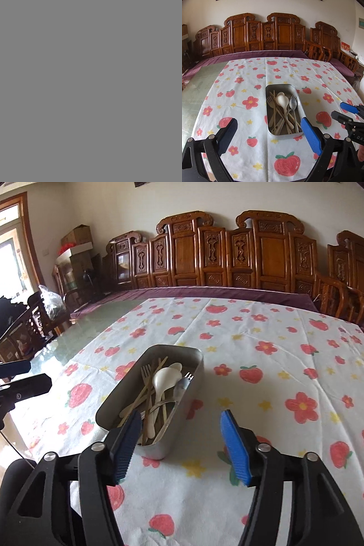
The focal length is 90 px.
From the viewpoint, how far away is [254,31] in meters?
1.07

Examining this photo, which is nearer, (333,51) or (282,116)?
(282,116)

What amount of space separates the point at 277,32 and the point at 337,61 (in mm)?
1121

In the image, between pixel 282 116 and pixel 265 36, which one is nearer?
pixel 282 116

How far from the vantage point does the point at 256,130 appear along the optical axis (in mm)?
265

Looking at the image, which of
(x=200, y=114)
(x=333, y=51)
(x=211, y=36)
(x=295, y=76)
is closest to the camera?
(x=200, y=114)

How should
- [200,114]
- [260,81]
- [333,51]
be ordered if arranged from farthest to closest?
[333,51] → [260,81] → [200,114]

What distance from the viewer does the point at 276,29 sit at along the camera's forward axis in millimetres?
1073

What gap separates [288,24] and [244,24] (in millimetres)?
672

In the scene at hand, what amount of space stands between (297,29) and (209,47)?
1.53 metres

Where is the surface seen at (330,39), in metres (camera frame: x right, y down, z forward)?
(1.065, -0.951, 1.113)

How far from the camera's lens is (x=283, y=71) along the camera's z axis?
53.6 cm

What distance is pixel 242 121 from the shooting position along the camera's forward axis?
0.29 m

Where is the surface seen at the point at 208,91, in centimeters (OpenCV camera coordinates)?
(-37.6, -0.1, 39.6)

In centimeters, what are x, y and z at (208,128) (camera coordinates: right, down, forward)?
(-25.5, 14.6, 24.4)

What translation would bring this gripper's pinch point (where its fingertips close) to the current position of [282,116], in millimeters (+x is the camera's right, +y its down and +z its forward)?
(41, 47, 162)

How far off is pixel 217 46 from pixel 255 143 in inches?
61.67

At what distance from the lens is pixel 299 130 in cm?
26.4

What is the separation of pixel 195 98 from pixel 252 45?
1.13 metres

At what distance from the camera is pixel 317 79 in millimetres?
493

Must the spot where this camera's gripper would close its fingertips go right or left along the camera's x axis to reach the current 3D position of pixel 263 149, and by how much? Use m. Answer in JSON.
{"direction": "left", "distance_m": 0.022}

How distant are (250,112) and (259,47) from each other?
1177 mm

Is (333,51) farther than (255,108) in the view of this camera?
Yes

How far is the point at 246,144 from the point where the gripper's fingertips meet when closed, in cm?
17.8

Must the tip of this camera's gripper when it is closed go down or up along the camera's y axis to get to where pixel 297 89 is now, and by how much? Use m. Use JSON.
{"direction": "up", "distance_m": 0.050}

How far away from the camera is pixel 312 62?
689mm

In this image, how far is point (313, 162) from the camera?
0.581 ft
